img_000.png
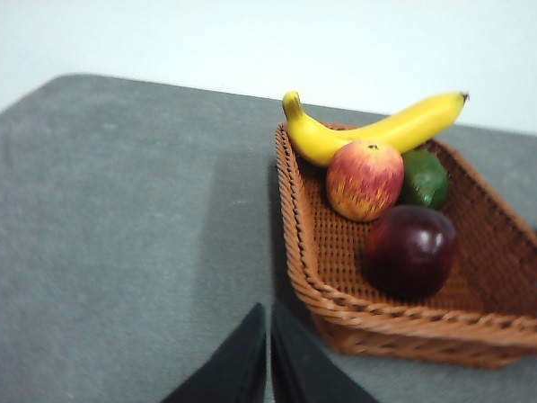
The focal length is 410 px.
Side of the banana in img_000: right.
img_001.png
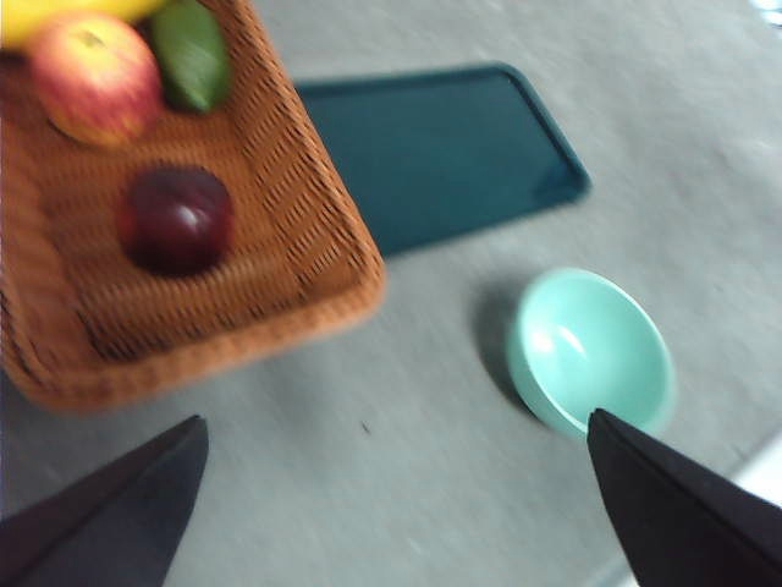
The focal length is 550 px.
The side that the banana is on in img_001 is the left.
